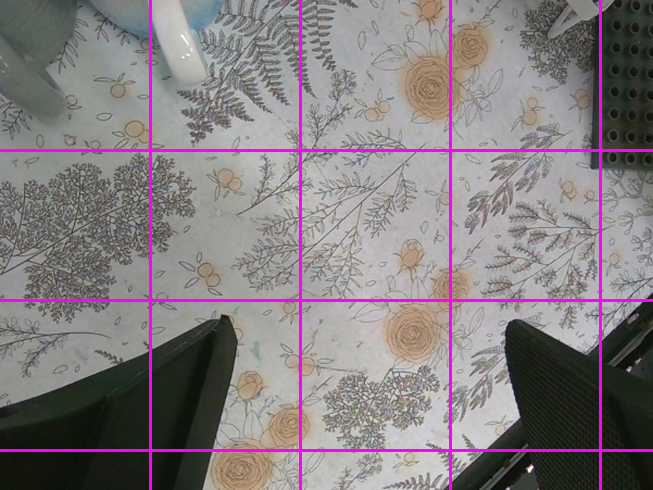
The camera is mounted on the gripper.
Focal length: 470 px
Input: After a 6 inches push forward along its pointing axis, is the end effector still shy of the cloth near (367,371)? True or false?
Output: False.
